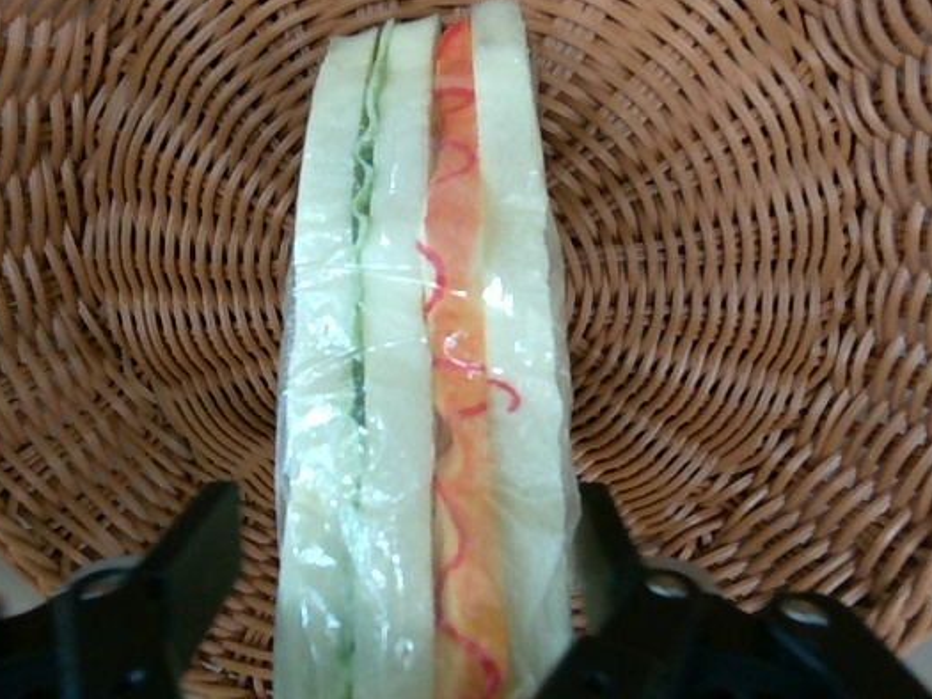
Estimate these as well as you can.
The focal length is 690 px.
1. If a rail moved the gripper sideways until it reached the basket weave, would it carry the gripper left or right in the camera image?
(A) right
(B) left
(A) right
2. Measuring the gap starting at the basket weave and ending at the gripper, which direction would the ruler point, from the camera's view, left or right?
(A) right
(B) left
(B) left
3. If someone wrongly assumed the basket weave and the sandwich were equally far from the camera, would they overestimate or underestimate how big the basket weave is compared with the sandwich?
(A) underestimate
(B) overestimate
(A) underestimate
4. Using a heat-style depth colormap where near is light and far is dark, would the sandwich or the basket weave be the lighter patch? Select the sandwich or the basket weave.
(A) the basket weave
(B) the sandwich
(B) the sandwich
